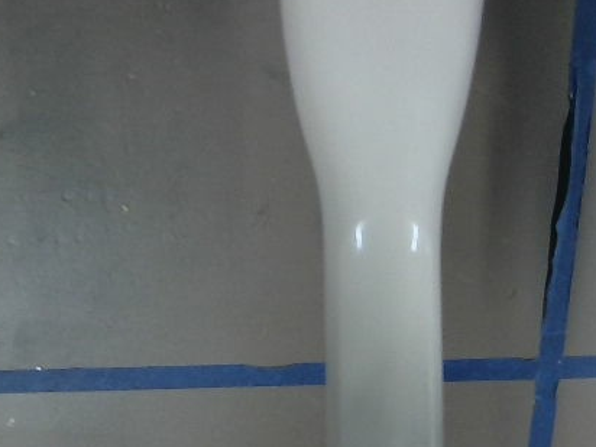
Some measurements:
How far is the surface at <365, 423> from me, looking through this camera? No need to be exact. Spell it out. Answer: Thirteen centimetres.
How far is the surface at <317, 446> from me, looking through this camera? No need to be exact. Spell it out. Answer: Twenty-seven centimetres.
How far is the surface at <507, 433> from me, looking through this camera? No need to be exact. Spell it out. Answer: Twenty-seven centimetres.
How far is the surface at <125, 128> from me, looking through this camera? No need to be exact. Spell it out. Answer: Twenty-four centimetres.
